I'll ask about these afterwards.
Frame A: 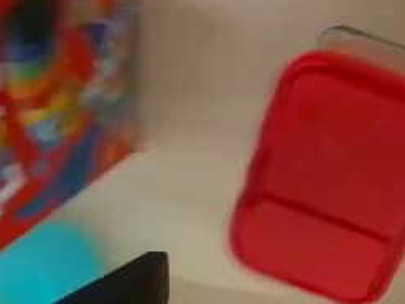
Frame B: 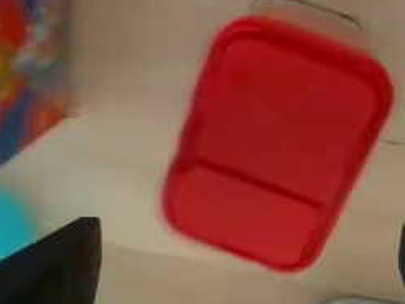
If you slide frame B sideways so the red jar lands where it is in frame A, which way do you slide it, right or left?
Right
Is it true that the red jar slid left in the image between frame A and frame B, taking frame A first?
Yes
